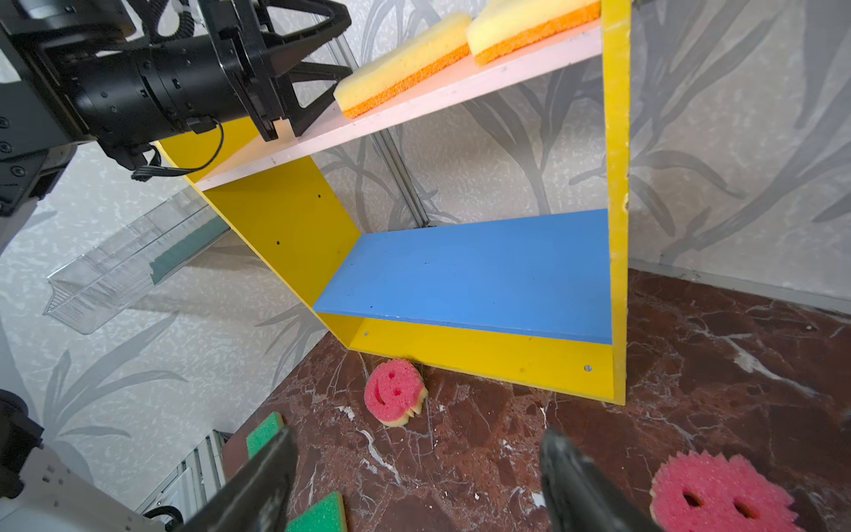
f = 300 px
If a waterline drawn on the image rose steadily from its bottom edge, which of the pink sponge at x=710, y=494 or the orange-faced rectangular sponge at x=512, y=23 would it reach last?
The orange-faced rectangular sponge
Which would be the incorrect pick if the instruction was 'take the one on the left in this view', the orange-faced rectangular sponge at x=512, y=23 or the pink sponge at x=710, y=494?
The pink sponge
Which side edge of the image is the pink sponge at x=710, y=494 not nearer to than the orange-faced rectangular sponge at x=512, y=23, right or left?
Left
